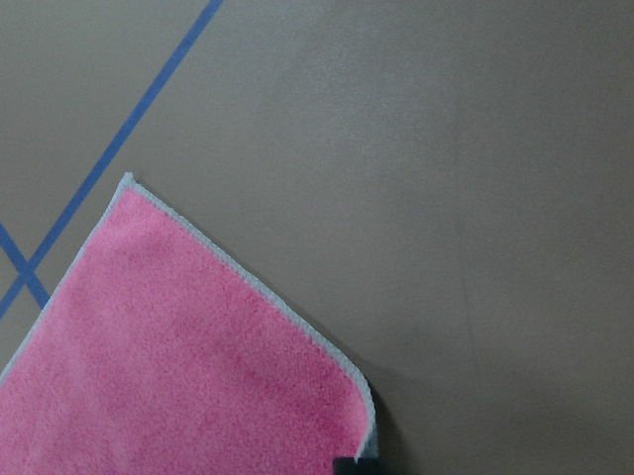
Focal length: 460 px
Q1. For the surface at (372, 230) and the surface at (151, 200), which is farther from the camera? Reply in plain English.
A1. Farther: the surface at (151, 200)

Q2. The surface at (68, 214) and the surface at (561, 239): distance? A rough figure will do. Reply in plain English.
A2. 288 millimeters

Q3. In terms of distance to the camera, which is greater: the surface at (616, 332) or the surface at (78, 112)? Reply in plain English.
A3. The surface at (78, 112) is the farther one.

